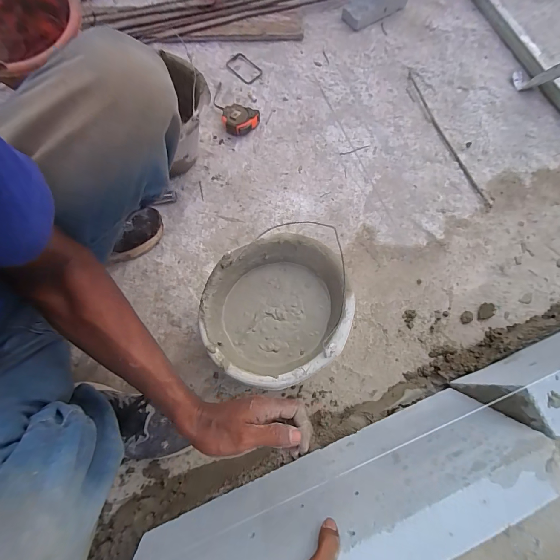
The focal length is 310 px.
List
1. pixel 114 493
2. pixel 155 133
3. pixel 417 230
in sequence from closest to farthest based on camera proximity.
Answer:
pixel 155 133 → pixel 114 493 → pixel 417 230

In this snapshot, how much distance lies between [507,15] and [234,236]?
1024mm

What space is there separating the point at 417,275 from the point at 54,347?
26.63 inches

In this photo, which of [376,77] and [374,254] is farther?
[376,77]

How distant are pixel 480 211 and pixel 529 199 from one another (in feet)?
0.423

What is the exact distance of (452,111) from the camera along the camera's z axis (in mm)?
818

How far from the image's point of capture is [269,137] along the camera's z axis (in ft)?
2.598

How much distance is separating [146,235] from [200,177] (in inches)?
7.83

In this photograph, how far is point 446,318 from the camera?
2.148ft

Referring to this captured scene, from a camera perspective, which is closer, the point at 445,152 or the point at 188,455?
the point at 188,455

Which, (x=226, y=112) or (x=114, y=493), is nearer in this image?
(x=114, y=493)

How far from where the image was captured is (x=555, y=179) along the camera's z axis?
757mm

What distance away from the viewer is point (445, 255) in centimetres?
69.6

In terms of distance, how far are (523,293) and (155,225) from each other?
2.694 feet

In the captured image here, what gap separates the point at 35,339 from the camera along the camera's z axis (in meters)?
0.387

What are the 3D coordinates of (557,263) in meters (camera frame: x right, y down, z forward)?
(0.627, -0.038, 0.691)

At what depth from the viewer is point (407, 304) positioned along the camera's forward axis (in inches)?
26.17

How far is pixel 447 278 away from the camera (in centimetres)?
67.9

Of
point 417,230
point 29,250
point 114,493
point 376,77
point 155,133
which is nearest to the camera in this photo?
point 29,250

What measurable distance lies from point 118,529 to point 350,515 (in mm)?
407

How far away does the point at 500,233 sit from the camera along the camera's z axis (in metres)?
0.713

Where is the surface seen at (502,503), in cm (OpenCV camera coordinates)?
(27.5, 27.6, 37.8)

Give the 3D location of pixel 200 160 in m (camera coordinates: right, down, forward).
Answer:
(-0.199, -0.301, 0.766)
